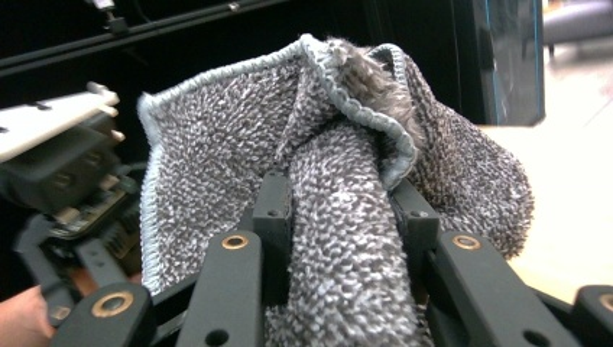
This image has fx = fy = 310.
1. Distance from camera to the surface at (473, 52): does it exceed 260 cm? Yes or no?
No.
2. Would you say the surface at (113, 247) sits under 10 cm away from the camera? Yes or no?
No.
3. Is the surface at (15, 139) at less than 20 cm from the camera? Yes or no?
Yes.
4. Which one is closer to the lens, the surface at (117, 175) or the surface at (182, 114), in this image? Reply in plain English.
Comparing how far the surface at (117, 175) and the surface at (182, 114) are from the camera, the nearer is the surface at (182, 114).
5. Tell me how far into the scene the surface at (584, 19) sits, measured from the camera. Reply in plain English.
The scene depth at the surface at (584, 19) is 215.9 cm.
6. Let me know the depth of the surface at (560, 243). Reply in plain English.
The range from the camera to the surface at (560, 243) is 26.6 cm.
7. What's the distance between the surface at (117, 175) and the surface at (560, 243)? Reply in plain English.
Going straight from the surface at (117, 175) to the surface at (560, 243) covers 34.6 cm.
